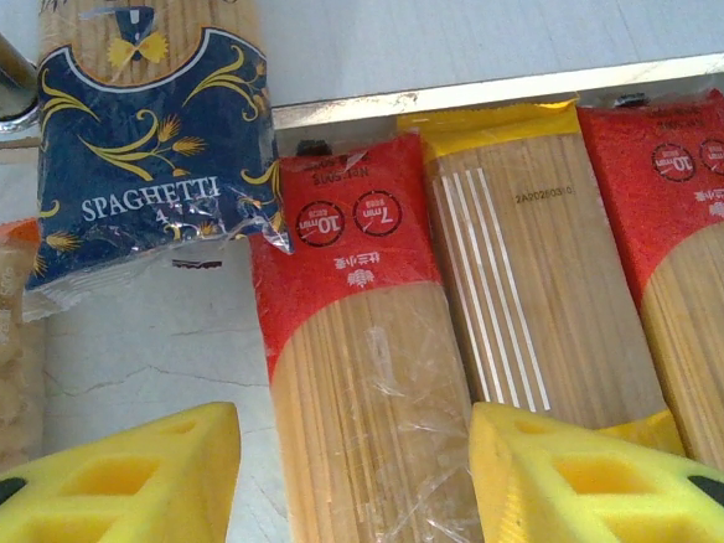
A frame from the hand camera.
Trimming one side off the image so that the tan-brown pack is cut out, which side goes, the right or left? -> left
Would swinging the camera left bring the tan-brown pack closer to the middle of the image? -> yes
